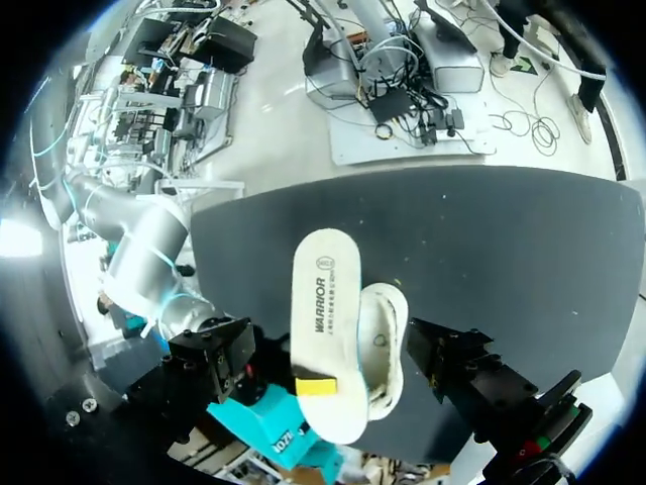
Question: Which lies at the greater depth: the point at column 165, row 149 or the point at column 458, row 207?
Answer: point at column 165, row 149

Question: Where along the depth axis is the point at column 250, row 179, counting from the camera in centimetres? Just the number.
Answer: 140

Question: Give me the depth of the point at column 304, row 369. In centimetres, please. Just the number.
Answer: 19

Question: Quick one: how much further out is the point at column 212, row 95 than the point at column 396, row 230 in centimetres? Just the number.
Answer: 92

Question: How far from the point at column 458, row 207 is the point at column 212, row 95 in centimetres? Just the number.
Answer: 189

